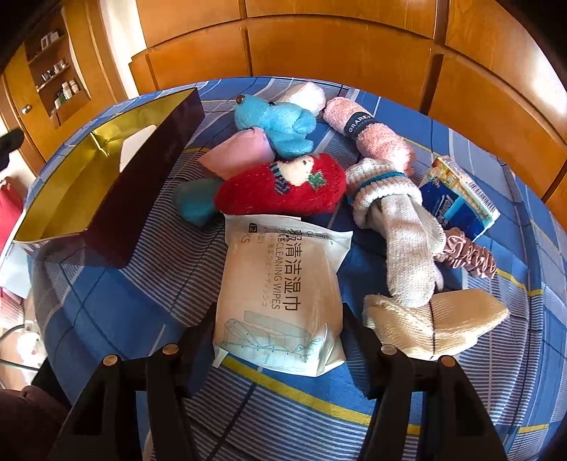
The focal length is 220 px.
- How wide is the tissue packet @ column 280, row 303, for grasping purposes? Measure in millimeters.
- 62 mm
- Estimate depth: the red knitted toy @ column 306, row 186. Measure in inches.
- 5 in
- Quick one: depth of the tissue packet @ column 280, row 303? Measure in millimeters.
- 104 mm
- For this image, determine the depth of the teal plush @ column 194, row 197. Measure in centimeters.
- 16 cm
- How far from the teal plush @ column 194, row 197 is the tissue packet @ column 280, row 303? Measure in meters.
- 0.11 m
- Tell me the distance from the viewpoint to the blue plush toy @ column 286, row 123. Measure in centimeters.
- 17 cm
